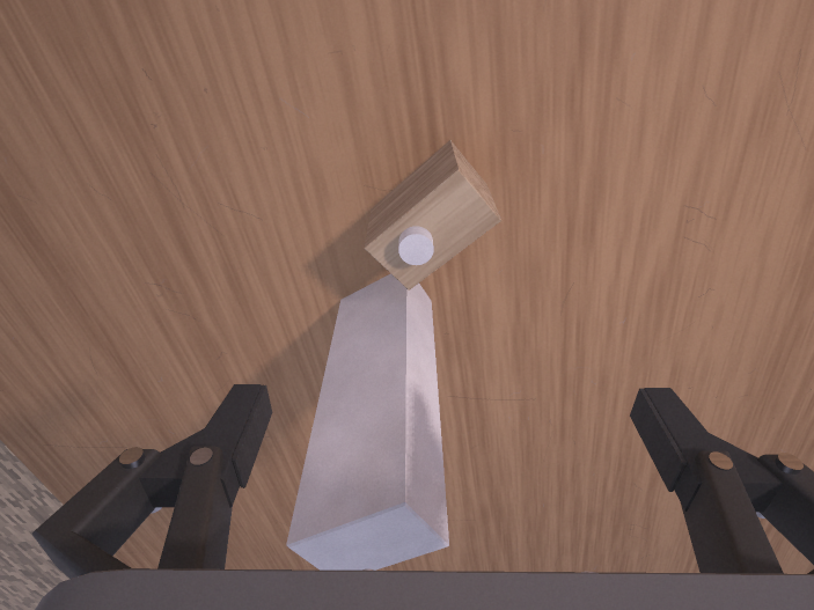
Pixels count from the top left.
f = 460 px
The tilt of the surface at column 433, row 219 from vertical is 90°.
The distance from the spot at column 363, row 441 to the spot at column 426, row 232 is 101 mm.
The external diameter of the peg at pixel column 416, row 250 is 17 mm.
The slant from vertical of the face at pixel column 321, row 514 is 0°.
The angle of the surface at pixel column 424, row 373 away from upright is 0°.
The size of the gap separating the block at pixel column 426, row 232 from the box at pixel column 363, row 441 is 13 mm.
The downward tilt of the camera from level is 56°.
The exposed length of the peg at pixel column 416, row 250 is 9 mm.
